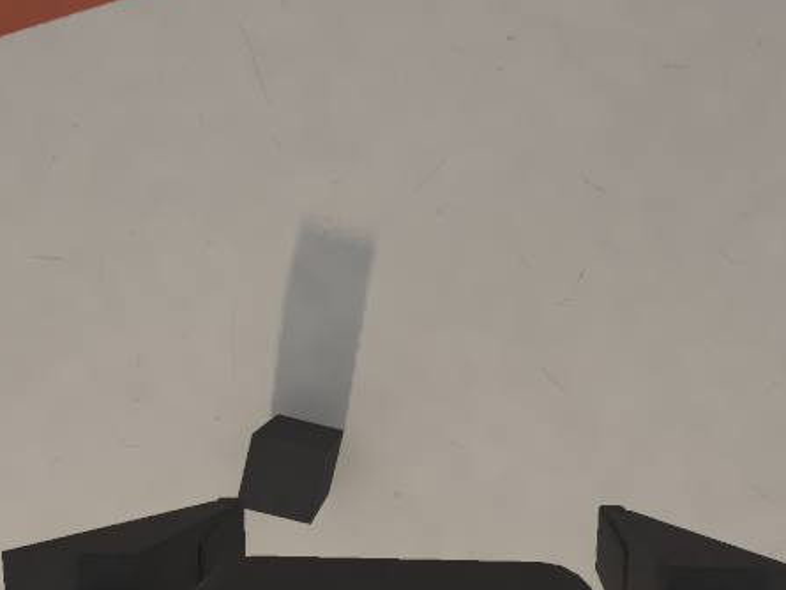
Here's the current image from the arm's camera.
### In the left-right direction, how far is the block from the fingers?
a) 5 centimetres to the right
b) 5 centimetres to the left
b

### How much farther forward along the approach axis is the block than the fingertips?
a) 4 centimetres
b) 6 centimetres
b

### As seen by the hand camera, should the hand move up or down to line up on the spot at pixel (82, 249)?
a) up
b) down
a

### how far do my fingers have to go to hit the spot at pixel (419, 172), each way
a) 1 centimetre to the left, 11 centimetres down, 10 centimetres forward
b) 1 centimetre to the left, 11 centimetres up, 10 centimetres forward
b

